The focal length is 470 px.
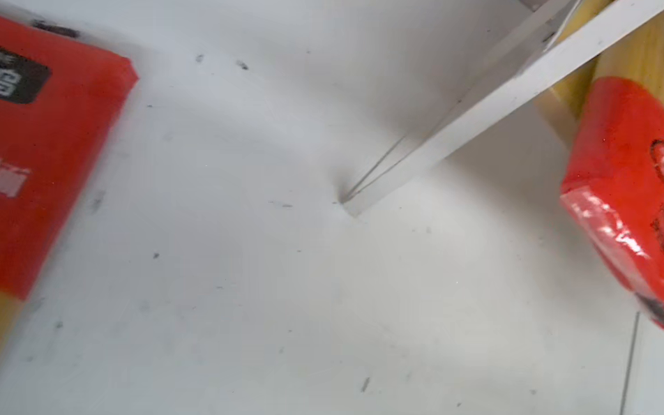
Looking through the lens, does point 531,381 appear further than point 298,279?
Yes

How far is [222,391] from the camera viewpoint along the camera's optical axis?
0.815ft

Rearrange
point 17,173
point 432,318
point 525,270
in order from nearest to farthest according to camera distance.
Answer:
point 17,173 < point 432,318 < point 525,270

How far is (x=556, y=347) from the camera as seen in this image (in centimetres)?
35.2

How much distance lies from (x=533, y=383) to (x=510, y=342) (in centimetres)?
3.3

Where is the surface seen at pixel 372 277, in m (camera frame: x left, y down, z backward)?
(-0.028, 0.041, -0.302)

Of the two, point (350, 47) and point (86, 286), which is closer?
point (86, 286)

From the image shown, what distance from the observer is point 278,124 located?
1.016 ft

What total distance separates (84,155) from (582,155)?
206mm

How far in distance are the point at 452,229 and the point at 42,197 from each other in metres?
0.233

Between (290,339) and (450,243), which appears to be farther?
(450,243)

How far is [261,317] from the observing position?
26.7 centimetres

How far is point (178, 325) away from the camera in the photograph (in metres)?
0.251

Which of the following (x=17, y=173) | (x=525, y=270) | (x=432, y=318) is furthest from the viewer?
(x=525, y=270)

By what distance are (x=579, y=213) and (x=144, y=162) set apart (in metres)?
0.214

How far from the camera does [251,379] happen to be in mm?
255

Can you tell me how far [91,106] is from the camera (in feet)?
0.785

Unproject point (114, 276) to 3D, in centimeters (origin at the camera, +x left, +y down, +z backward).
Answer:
(9.1, 2.8, -24.8)

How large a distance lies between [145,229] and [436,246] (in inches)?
6.91

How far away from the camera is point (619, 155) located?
0.143 m

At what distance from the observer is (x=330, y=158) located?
31.8 centimetres

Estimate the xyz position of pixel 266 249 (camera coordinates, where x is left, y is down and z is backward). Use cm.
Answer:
(3.1, 2.1, -28.0)

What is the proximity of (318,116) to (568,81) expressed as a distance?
178 millimetres
